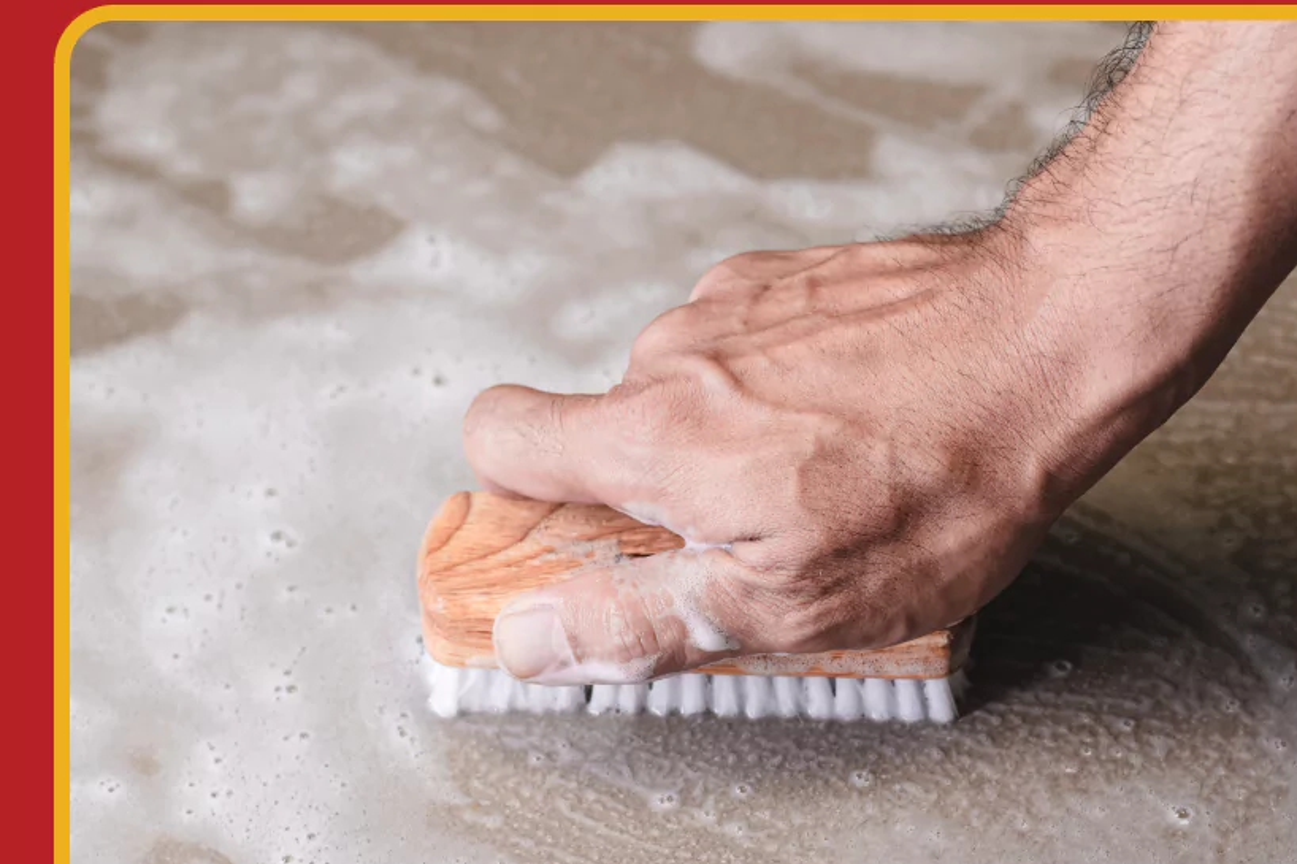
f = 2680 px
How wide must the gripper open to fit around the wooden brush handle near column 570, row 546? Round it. The wooden brush handle near column 570, row 546: about 5 centimetres.
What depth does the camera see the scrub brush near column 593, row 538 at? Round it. About 70 centimetres from the camera.
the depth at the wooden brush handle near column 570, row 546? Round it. Somewhere near 69 centimetres.
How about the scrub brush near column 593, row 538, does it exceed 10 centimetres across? no
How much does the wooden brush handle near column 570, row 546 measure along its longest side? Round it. My estimate is 14 centimetres.
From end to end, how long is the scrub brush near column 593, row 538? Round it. 15 centimetres or so.
